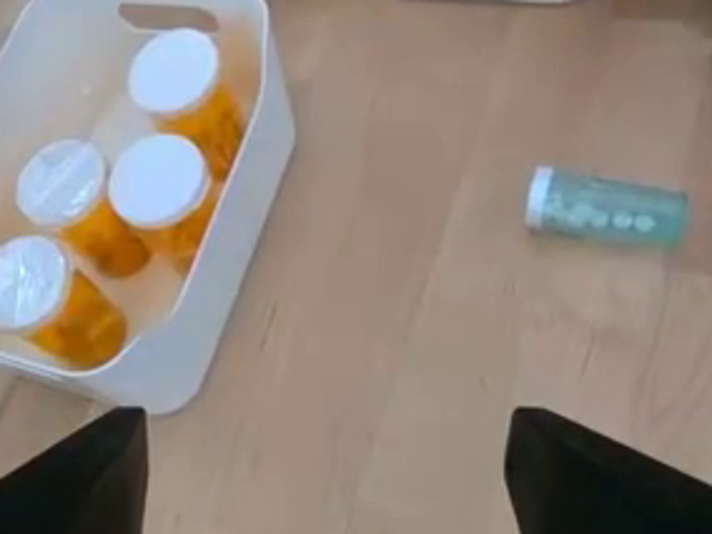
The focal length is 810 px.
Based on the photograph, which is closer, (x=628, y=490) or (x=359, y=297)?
(x=628, y=490)

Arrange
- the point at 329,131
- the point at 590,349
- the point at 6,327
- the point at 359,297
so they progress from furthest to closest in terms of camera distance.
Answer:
the point at 329,131 > the point at 359,297 > the point at 590,349 > the point at 6,327

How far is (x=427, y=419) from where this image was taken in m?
0.360

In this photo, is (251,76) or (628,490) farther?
(251,76)

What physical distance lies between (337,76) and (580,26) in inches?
4.98

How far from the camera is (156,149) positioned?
0.364 metres

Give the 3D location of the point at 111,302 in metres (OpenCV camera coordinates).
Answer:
(-0.128, 0.018, 0.410)

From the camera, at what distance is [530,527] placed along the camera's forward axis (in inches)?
3.88

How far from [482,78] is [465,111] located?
0.071 feet

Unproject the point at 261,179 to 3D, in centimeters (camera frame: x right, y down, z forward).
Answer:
(-4.7, -4.3, 40.0)

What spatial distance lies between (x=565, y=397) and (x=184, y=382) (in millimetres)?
168

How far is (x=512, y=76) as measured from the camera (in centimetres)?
43.4

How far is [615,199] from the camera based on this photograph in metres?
0.372

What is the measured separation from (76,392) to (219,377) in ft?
0.238

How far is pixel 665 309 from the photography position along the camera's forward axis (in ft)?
1.194

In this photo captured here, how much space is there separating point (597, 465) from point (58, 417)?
357mm

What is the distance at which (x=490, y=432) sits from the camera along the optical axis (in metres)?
0.353

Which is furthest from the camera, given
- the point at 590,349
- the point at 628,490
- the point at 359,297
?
the point at 359,297

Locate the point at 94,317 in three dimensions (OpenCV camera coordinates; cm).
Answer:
(-12.5, 2.4, 37.3)

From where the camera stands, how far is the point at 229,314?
1.301 feet

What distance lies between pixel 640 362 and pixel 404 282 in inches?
4.24

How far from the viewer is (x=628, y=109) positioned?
41.2 cm

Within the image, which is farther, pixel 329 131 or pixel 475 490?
pixel 329 131
